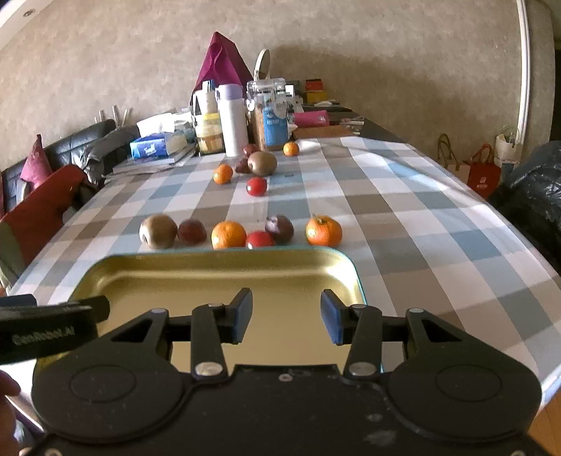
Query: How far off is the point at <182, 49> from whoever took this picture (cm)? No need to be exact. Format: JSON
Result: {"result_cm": 137}
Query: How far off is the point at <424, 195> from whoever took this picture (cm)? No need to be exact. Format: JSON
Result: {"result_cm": 42}
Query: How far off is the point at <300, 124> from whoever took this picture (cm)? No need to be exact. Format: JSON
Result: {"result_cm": 82}
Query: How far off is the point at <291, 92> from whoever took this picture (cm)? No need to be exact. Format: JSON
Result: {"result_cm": 93}
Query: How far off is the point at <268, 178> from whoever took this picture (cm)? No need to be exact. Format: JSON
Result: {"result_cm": 51}
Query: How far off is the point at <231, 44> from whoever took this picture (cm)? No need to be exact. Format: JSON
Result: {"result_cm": 116}
